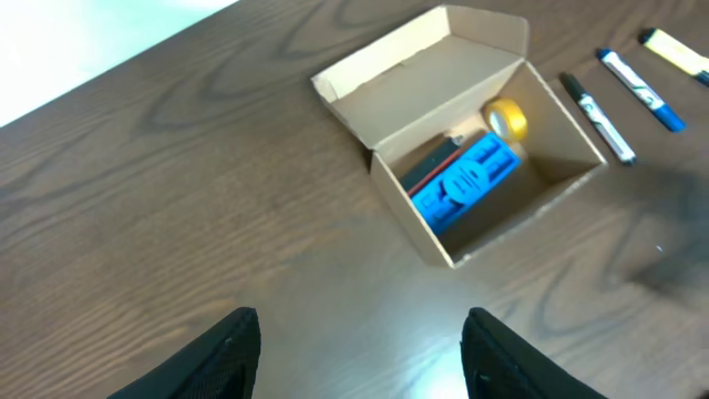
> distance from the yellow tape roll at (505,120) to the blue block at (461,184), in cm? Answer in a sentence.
The segment joining the yellow tape roll at (505,120) and the blue block at (461,184) has a length of 9.3 centimeters.
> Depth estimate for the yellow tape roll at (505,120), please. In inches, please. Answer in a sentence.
The yellow tape roll at (505,120) lies at roughly 16.7 inches from the camera.
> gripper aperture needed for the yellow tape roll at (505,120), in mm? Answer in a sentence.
A grasp on the yellow tape roll at (505,120) requires a jaw opening of about 55 millimeters.
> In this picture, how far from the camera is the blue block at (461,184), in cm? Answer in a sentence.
The distance from the camera to the blue block at (461,184) is 42.4 centimeters.
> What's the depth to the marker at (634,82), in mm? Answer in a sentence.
The marker at (634,82) is at a depth of 463 millimeters.
